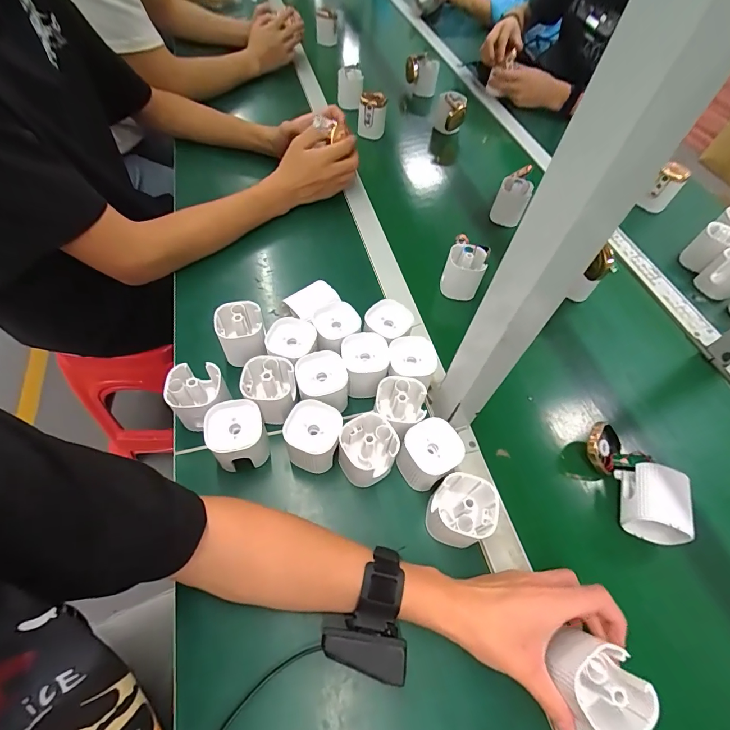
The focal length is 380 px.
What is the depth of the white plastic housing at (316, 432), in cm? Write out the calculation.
Opposite edges: (313, 399), (313, 474)
Real size ≈ 7.9 cm
Size in pixels = 474 - 399 = 75 px
Distance from the camera = focal length * real size / size in pixels = 380 * 7.9 / 75 = 40.0 cm
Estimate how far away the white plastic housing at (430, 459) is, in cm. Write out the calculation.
Opposite edges: (401, 474), (455, 430)
Real size ≈ 7.5 cm
Size in pixels = sqrt((455 - 401)^2 + (474 - 430)^2) = 70 px
Distance from the camera = focal length * real size / size in pixels = 380 * 7.5 / 70 = 40.7 cm
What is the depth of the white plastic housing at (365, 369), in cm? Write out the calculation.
Opposite edges: (365, 332), (365, 398)
Real size ≈ 7.9 cm
Size in pixels = 398 - 332 = 66 px
Distance from the camera = focal length * real size / size in pixels = 380 * 7.9 / 66 = 45.5 cm
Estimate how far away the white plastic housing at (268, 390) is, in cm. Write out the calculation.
Opposite edges: (268, 355), (268, 424)
Real size ≈ 7.8 cm
Size in pixels = 424 - 355 = 69 px
Distance from the camera = focal length * real size / size in pixels = 380 * 7.8 / 69 = 43.0 cm
